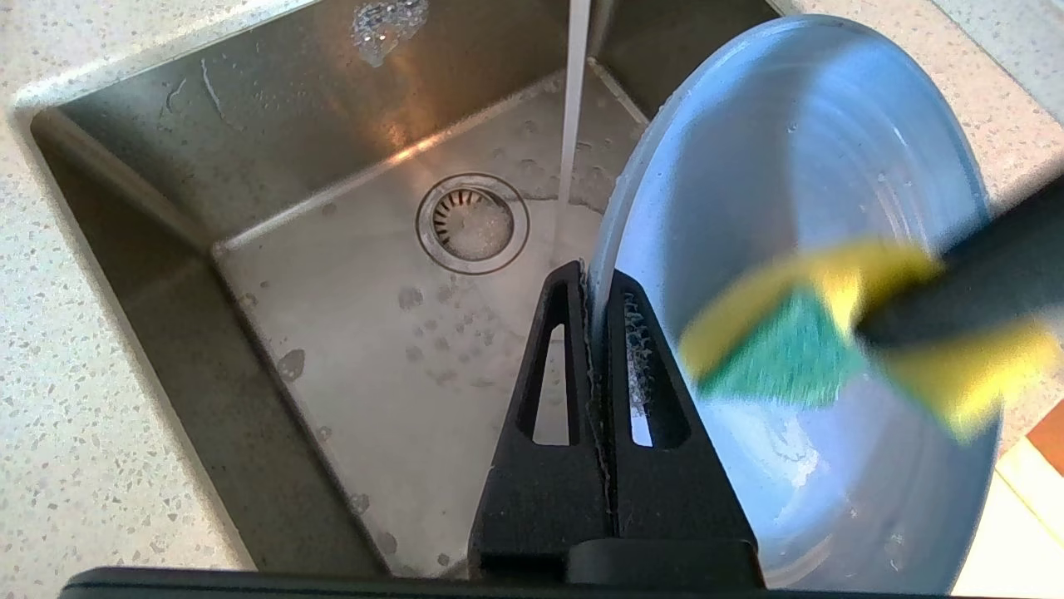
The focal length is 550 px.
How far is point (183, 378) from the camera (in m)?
0.309
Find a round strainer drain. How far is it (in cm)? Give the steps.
Position in the image: (470, 213)
Endpoints: (416, 224), (528, 224)
Size in the image = 528 - 416 = 112 px
Actual size ≈ 11.2 cm
Depth = focal length · actual size / size in the image = 550 · 11.2 / 112 = 55.0 cm
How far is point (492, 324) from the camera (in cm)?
52.0
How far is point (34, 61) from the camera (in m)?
0.320
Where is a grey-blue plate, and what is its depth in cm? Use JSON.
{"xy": [803, 152], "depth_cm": 19.0}
